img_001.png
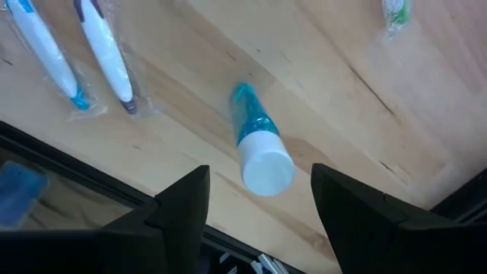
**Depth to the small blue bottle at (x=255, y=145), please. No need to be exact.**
around 0.11 metres

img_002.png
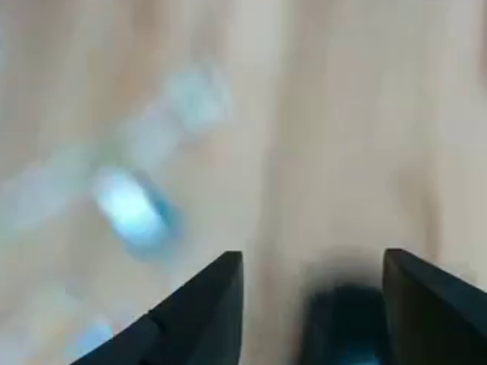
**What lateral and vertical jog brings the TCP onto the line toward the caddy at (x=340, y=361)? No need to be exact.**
right by 0.03 metres, down by 0.16 metres

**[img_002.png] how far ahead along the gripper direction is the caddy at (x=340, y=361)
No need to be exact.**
around 0.17 metres

